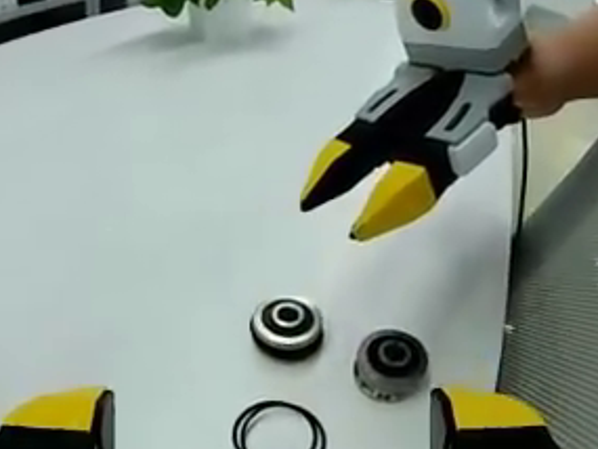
hey which is further back, point (439, 13) or point (265, 28) point (265, 28)
Tell me the distance from the viewpoint to point (215, 240). 34.9 cm
Camera-to-point (372, 45) range? 93.0 cm
Compute the norm of the vector from point (80, 93) to point (343, 353). 58.5 cm
